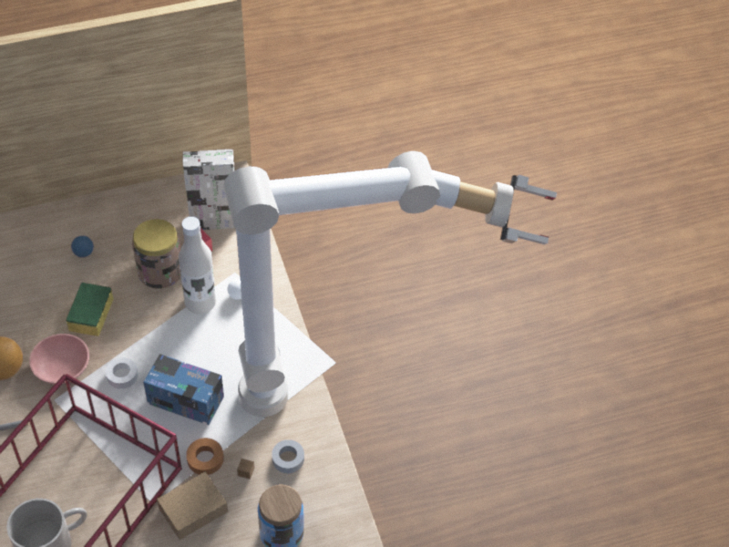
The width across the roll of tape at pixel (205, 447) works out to 0.06 metres.
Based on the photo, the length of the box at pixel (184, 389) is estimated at 0.14 metres.
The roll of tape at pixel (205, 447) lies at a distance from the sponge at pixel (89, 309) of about 0.36 metres.
